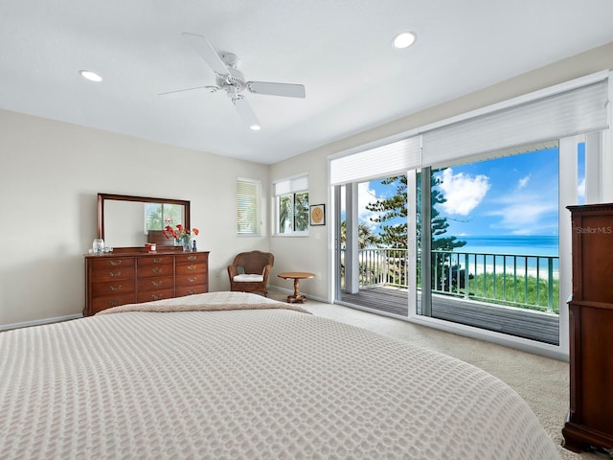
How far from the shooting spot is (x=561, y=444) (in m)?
1.53

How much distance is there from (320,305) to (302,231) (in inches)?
57.2

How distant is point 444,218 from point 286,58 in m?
2.70

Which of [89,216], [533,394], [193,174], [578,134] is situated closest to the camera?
[533,394]

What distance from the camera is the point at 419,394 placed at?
0.73 metres

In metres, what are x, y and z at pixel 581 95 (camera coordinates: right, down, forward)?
(2.28, -1.11, 2.31)

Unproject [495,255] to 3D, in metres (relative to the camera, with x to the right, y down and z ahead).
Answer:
(2.82, 0.38, 4.16)

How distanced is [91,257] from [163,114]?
1.97 metres

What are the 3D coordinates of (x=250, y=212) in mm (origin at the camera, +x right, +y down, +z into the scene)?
(-1133, -358, 5645)

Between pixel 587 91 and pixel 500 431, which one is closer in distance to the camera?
pixel 500 431

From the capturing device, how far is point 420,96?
3.01 meters

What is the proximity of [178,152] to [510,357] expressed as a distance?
514cm

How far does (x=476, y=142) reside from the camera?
2906 millimetres

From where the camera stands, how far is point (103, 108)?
327 cm

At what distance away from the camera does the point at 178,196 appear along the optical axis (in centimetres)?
466

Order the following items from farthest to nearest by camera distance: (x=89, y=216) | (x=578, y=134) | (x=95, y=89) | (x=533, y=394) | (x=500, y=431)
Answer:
(x=89, y=216)
(x=95, y=89)
(x=578, y=134)
(x=533, y=394)
(x=500, y=431)

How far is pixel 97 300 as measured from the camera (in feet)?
11.3

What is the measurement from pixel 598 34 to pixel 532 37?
48cm

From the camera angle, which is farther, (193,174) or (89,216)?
(193,174)

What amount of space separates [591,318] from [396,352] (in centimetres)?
134

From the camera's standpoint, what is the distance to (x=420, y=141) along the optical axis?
11.1 ft

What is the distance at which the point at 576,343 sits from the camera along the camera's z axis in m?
1.55

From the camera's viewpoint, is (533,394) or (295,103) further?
(295,103)
